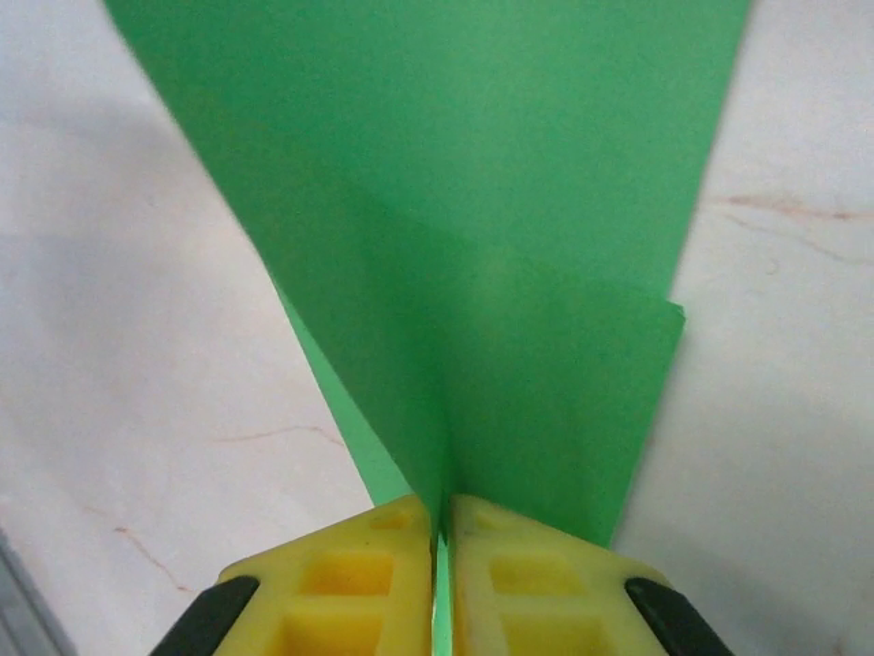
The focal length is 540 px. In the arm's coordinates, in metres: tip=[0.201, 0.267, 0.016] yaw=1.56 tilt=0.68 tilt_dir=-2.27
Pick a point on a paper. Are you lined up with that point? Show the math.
Paper: pixel (451, 205)
Where the gripper would land if lowered straight down: (458, 509)
Error right in the image ≈ -0.001 m
Error up in the image ≈ 0.055 m
Image right, in the arm's axes = (cos(yaw), sin(yaw)) = (cos(1.56), sin(1.56)) = (0.011, 1.000)
Image up, in the arm's axes = (-sin(yaw), cos(yaw)) = (-1.000, 0.011)
Move = error right · image right + error up · image up = -0.001 · (0.011, 1.000) + 0.055 · (-1.000, 0.011) = (-0.055, 0.000) m
Target = tip + move = (0.201, 0.267) + (-0.055, 0.000) = (0.146, 0.267) m
Length of the move = √((-0.055)² + 0.000²) = 0.055 m
Lined up (within 0.02 m)? 0.055 ≥ 0.02, so no
